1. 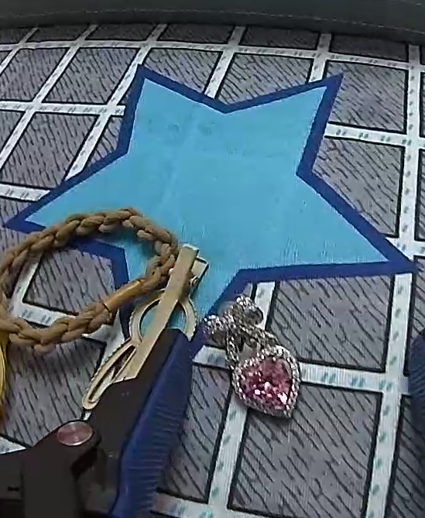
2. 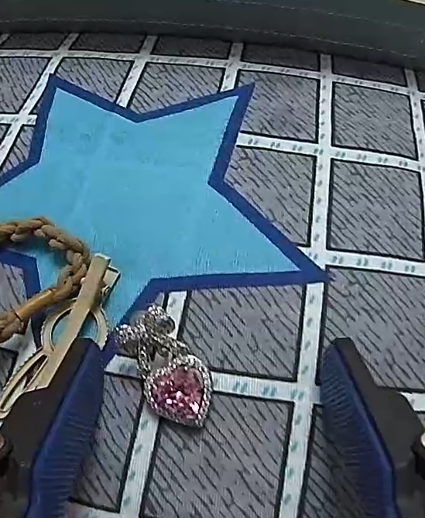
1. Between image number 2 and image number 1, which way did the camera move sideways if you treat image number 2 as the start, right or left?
left
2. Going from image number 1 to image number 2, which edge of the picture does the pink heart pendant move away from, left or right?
right
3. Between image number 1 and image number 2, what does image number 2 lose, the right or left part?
left
